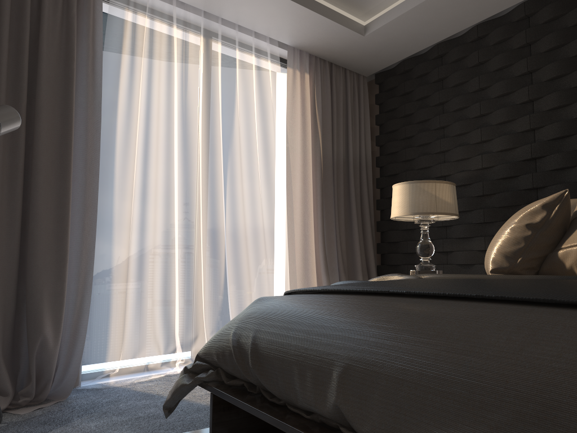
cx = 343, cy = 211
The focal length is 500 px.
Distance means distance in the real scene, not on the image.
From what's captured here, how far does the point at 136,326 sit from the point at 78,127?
1.25 metres

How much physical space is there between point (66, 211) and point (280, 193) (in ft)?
5.33

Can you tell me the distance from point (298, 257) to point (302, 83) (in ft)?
4.80

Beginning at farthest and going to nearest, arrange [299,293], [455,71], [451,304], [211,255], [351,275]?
[351,275] > [455,71] > [211,255] > [299,293] > [451,304]

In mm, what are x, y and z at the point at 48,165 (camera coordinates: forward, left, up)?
(2668, 1584, 248)

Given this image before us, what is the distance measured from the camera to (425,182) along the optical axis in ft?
10.5

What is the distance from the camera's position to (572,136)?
3.09 metres

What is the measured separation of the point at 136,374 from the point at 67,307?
2.02 feet

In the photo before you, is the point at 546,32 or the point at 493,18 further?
the point at 493,18

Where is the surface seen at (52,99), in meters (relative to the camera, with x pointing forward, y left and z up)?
(2.74, 1.60, 0.62)

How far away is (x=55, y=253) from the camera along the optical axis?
103 inches

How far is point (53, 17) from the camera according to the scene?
111 inches

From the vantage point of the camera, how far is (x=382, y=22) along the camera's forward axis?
12.3 ft

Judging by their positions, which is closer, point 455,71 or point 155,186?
point 155,186

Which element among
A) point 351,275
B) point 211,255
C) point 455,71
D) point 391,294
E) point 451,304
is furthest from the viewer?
point 351,275

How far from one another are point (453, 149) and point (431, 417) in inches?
122

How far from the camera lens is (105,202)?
9.79ft

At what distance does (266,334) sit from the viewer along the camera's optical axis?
5.21 ft

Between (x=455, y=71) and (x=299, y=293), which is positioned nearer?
(x=299, y=293)

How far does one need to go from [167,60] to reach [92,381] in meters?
2.07

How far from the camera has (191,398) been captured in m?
2.58

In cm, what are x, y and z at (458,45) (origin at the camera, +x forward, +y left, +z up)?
(386, -90, 129)

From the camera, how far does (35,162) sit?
261cm
